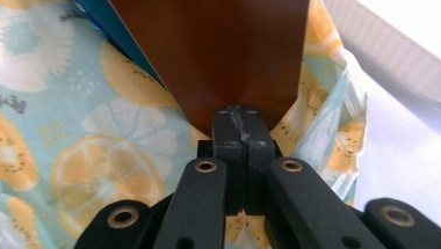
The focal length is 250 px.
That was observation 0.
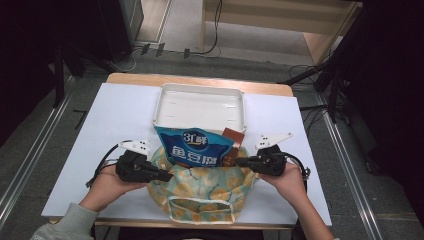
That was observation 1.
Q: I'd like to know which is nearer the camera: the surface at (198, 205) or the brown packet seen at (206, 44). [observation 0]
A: The surface at (198, 205)
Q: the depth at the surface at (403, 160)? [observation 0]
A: 16.3 centimetres
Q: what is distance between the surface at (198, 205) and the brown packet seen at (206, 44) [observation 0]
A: 5.9 centimetres
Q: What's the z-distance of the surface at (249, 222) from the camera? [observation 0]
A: 8.7 centimetres
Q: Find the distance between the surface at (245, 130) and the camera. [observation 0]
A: 8.6 centimetres
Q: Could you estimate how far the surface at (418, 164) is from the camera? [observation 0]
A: 16.1 centimetres
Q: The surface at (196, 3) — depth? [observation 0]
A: 8.0 centimetres
